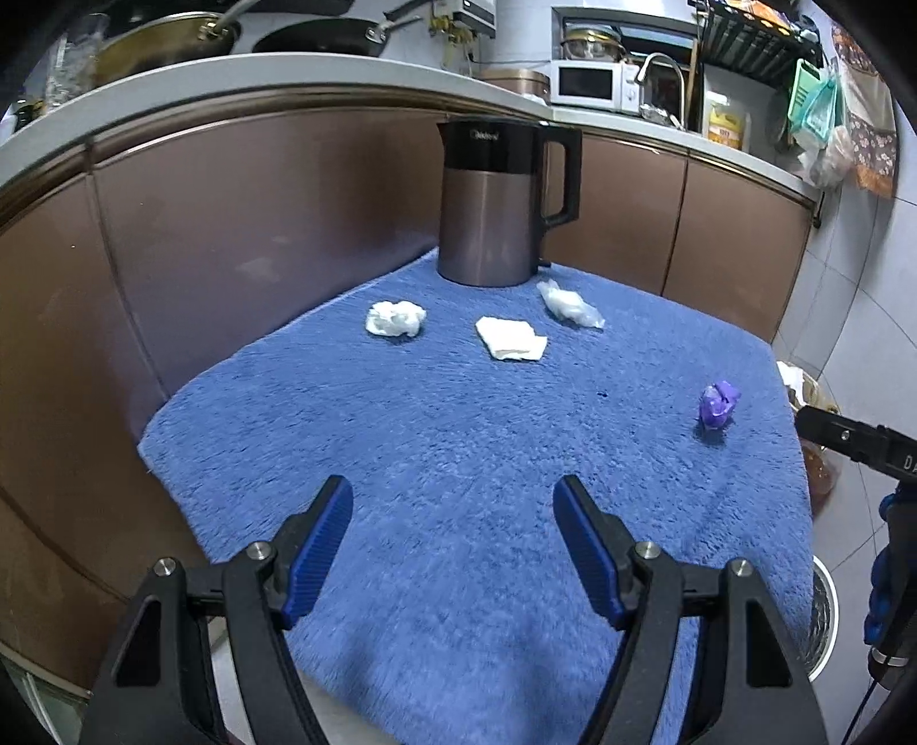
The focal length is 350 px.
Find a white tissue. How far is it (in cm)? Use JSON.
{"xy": [390, 319], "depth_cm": 35.7}
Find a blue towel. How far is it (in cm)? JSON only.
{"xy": [453, 624], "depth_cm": 15.5}
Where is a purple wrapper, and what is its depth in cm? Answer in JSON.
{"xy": [721, 396], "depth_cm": 25.1}
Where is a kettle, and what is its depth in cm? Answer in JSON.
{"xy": [492, 223], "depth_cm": 42.9}
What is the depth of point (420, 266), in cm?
53.7
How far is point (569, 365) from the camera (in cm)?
33.1
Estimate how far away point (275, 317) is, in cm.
39.5
